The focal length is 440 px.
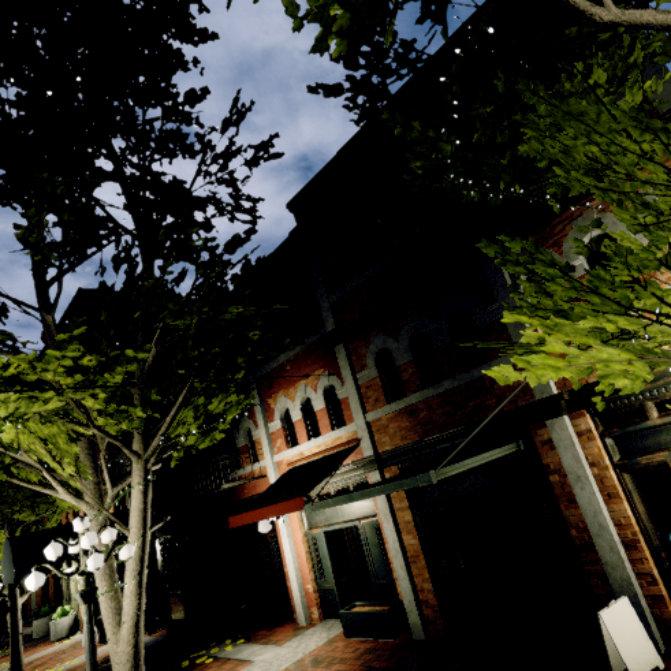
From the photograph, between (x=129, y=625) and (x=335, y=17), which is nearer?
(x=335, y=17)

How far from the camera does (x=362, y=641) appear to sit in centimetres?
891

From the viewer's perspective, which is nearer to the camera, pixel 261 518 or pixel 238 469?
pixel 261 518

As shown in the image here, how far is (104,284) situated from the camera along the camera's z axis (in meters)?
9.44

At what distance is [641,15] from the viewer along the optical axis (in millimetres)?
2146

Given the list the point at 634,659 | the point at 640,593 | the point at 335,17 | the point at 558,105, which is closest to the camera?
the point at 335,17

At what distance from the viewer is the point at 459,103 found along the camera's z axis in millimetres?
4094

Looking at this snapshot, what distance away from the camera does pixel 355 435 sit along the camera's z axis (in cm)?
1027

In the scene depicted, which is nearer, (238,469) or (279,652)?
(279,652)

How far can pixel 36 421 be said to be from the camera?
737 cm

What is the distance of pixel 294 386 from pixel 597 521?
7.87 m

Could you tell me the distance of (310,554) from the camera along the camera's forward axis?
11553mm

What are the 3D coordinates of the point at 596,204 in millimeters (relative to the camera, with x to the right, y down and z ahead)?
(3807, -1899, 6072)

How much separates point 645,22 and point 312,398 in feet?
33.0

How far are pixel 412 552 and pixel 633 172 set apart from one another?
793cm

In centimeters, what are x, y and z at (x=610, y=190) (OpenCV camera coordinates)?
(187, -98, 283)

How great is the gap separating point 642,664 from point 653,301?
14.7 feet

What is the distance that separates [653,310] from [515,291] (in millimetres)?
896

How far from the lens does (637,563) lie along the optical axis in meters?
5.60

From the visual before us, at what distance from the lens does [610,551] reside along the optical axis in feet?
18.7

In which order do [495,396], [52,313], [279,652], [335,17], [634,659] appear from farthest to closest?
[279,652], [52,313], [495,396], [634,659], [335,17]

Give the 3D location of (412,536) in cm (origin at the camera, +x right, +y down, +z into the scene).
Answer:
(152, 392, 846)

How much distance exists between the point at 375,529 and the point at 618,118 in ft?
31.6
